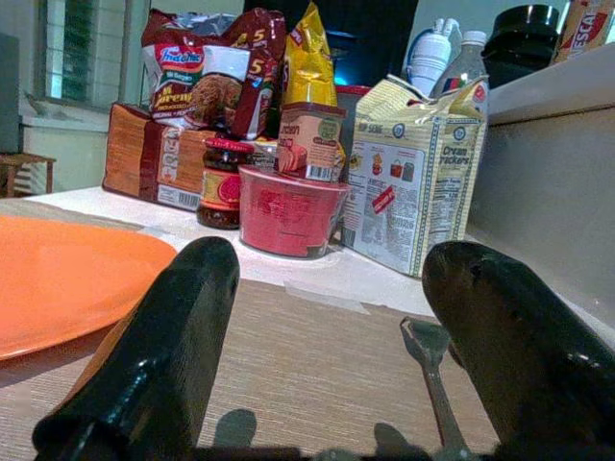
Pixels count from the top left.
What distance separates the spot at pixel (x=453, y=327) from the camera? A rough figure will do. Write numbers in words.
=> nine centimetres
What distance separates the spot at pixel (x=112, y=295) from the camera? A rough figure will do. Write numbers in words.
=> twenty-three centimetres
What distance separates the spot at pixel (x=97, y=302) from the camera? A rough figure will do. Write numbers in words.
=> twenty-two centimetres
What distance separates the spot at pixel (x=248, y=184) from the camera? A rough figure will do. Write numbers in words.
=> forty-two centimetres
What distance separates the spot at pixel (x=139, y=241) from the camera? A rough figure will do. Write numbers in words.
=> thirty-two centimetres
